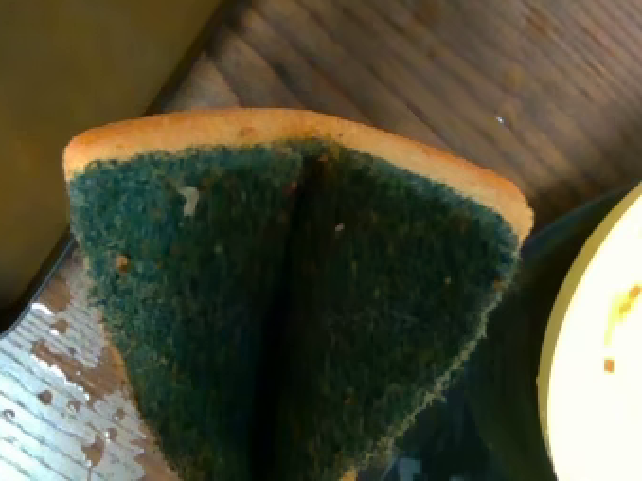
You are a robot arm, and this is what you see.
Depth of the spot at [285, 387] from the viewer, in metres? 0.074 m
Please determine how far apart the spot at [141, 82] and the spot at [285, 387] are. Measure in metres. 0.170 m
Depth estimate for the spot at [493, 262], please. Measure in metres. 0.070 m
the depth at the spot at [336, 292], in metres? 0.073 m
What distance separates the spot at [141, 82] from the camera, in metres? 0.215 m
Estimate the true distance between the spot at [620, 466] and the spot at [480, 148]. Measure in metres. 0.141 m
Give an estimate of the distance between the spot at [493, 262] and the spot at [97, 374]. Measure in metres. 0.181 m
How far into the scene is the spot at [97, 374], counting from the camera, in metres? 0.214 m
